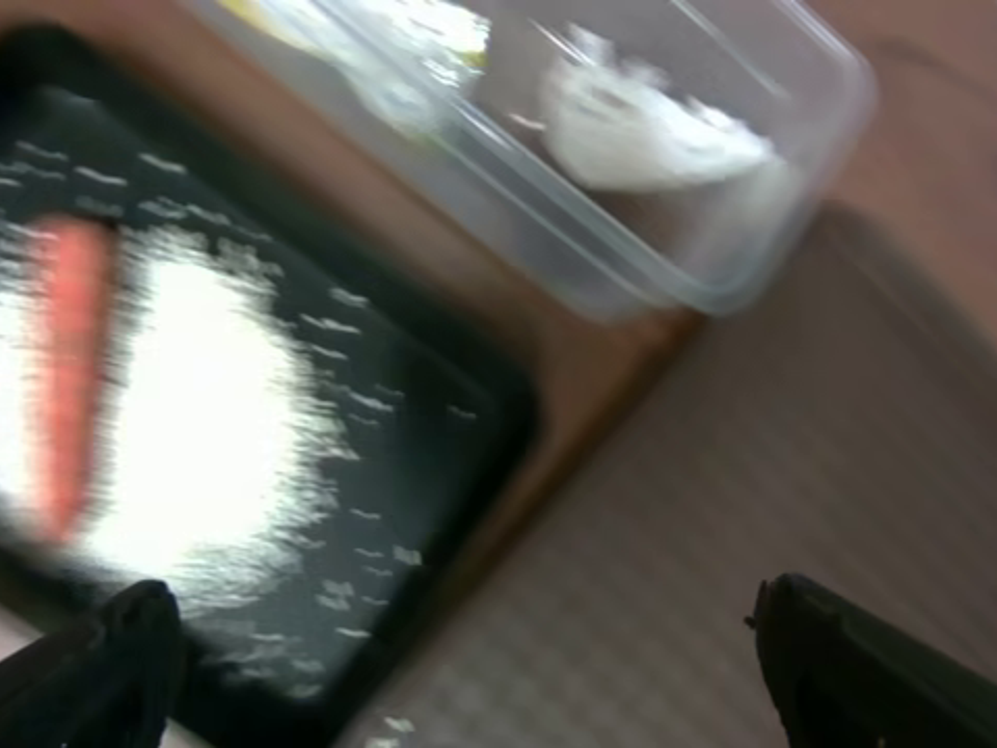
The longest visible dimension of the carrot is 12 centimetres.
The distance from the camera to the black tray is 29 centimetres.
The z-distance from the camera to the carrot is 26 centimetres.
